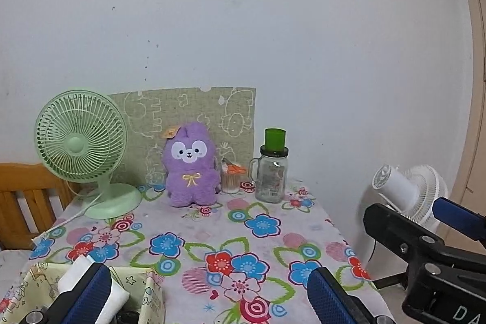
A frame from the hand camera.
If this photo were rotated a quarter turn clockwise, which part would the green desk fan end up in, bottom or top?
top
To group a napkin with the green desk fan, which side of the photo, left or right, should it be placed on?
left
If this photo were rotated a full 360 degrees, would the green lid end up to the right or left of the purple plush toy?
right
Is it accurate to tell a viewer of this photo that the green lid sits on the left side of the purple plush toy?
no
